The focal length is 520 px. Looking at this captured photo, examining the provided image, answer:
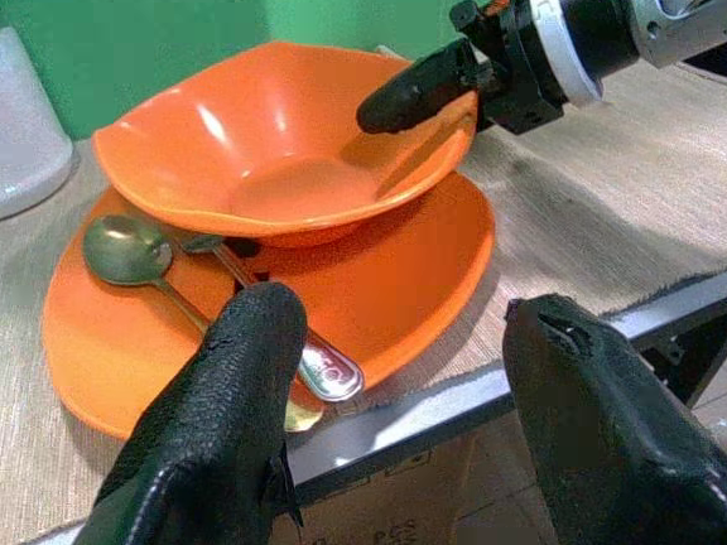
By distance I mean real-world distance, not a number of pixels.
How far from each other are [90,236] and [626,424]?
269 mm

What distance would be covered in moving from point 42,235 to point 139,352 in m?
0.146

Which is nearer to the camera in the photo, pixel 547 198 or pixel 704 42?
pixel 704 42

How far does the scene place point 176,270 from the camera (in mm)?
268

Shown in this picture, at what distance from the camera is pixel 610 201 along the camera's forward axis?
0.304 m

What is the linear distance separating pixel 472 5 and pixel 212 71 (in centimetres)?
18.2

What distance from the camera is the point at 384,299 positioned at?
246mm

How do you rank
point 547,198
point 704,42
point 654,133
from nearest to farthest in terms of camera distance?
1. point 704,42
2. point 547,198
3. point 654,133

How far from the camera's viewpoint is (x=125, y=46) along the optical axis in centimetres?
38.6

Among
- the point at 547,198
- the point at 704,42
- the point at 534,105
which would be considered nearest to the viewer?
the point at 704,42

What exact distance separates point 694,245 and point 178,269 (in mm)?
273

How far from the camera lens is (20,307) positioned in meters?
0.271

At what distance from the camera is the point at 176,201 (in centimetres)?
27.1

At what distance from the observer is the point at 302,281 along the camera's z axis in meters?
0.260

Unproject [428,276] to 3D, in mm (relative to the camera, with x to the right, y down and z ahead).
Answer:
(32, 2, 252)

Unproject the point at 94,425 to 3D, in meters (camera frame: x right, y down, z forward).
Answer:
(-0.103, 0.058, 0.195)

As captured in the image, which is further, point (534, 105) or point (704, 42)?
point (534, 105)

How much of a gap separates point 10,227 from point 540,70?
0.329 m

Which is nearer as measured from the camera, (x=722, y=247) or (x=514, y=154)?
(x=722, y=247)

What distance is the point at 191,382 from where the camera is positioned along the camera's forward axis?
0.068m

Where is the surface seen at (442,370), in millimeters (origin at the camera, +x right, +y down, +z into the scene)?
(34, 42, 223)

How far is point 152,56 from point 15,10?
0.090m

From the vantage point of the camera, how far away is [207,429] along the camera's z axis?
0.061 meters
